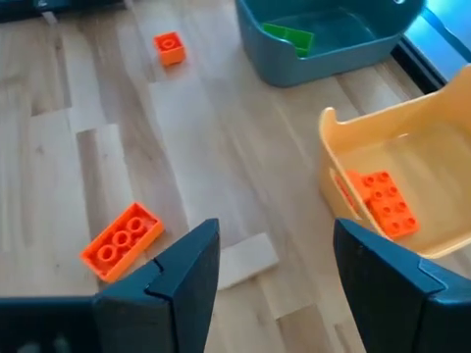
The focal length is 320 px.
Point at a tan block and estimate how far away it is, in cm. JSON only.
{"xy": [243, 259], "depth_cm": 27.3}
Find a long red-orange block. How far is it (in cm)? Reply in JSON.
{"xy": [120, 240], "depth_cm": 27.5}
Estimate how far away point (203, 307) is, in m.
0.083
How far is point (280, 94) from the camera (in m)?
0.387
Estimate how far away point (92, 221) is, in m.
0.300
